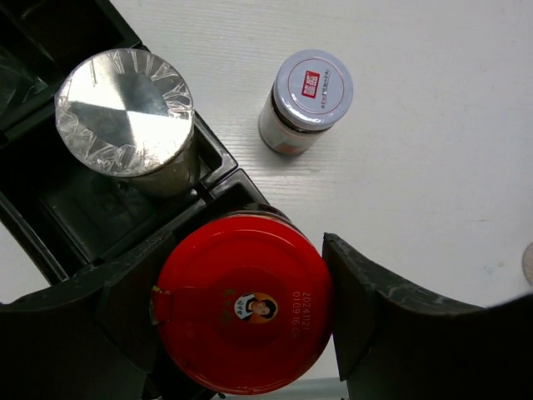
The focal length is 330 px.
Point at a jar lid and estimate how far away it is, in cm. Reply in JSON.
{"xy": [313, 87], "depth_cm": 24.6}
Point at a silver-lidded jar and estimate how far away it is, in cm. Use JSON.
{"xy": [125, 112], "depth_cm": 16.7}
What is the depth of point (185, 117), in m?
0.17
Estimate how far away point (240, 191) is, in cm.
24.3
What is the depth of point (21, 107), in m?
0.23
